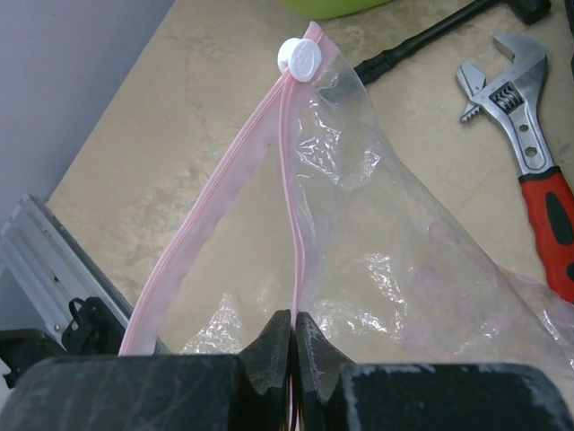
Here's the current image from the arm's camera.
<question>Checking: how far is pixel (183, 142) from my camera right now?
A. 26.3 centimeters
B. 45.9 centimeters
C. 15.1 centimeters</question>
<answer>B. 45.9 centimeters</answer>
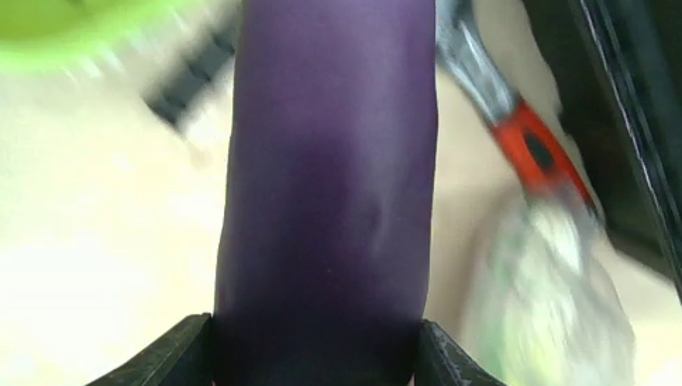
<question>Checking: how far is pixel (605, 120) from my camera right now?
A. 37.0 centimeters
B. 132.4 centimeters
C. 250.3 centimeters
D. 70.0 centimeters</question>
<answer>A. 37.0 centimeters</answer>
